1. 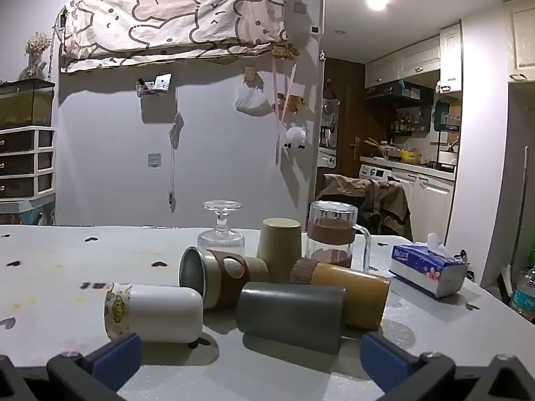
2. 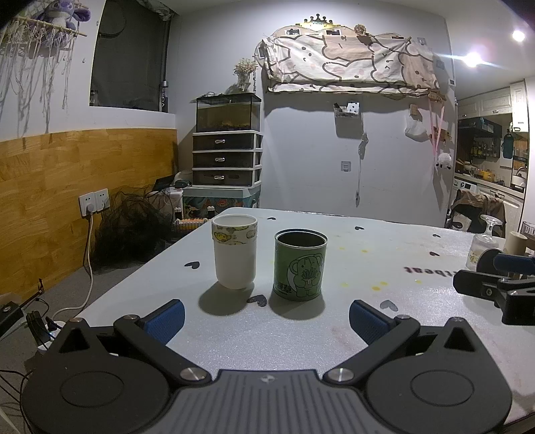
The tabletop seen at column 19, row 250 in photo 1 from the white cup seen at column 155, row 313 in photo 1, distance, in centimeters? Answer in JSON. {"result_cm": 47.6}
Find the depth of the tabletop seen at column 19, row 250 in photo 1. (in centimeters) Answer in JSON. {"result_cm": 58.3}
